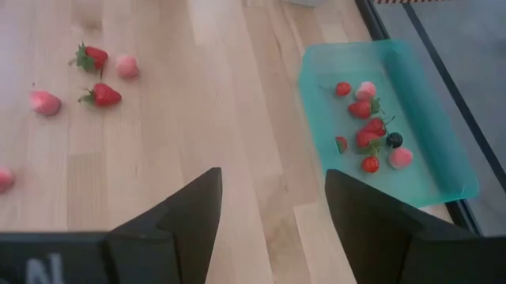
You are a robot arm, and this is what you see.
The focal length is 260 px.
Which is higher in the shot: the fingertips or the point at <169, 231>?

the fingertips

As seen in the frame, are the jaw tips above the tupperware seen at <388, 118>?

no

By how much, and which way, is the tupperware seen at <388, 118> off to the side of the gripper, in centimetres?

21.9 centimetres right

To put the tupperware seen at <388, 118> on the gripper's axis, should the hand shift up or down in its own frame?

down

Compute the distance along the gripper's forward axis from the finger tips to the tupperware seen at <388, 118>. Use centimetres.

around 32.5 centimetres

